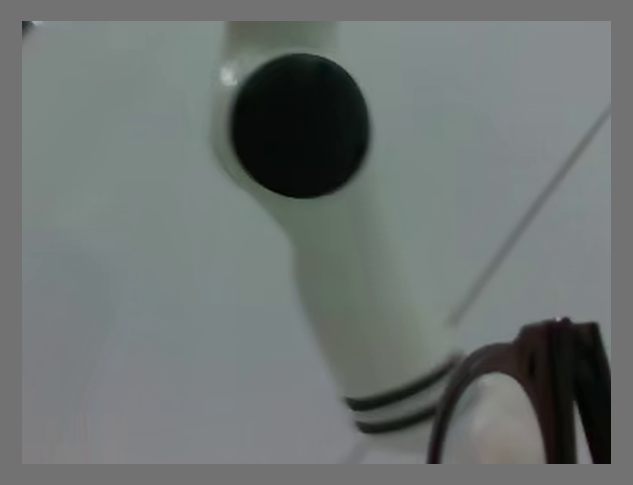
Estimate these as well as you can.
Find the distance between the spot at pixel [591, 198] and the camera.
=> 804 mm
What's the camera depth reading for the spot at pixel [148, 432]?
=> 753 mm
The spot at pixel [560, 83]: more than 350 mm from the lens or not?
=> yes
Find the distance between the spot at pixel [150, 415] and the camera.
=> 753 mm
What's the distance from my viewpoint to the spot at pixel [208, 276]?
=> 765 mm
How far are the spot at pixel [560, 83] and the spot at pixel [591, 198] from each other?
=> 91 mm
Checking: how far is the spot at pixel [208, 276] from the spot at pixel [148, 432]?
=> 119 mm
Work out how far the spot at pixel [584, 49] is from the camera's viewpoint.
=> 811 mm
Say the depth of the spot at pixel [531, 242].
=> 797 mm
